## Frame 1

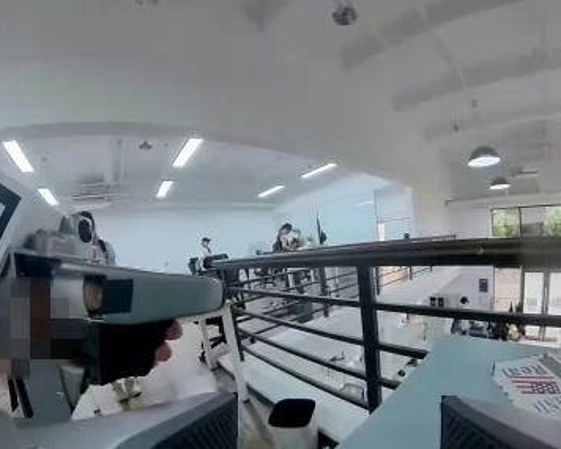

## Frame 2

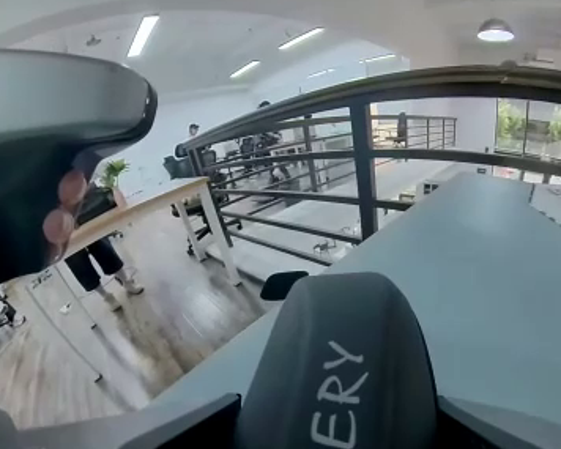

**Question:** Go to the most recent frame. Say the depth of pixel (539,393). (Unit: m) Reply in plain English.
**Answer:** Depth: 0.05 meters.

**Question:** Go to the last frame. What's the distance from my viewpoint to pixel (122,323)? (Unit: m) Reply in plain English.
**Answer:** Around 1.63 meters.

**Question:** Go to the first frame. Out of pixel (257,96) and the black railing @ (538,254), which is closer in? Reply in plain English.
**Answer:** It's the black railing @ (538,254).

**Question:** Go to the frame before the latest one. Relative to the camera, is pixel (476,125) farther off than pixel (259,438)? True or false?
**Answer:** true

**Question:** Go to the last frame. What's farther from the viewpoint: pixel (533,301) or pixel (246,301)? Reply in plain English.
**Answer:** Pixel (246,301) is the more distant one.

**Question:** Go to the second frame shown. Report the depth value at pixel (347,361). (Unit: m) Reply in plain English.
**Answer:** Roughly 0.08 meters from the viewpoint.

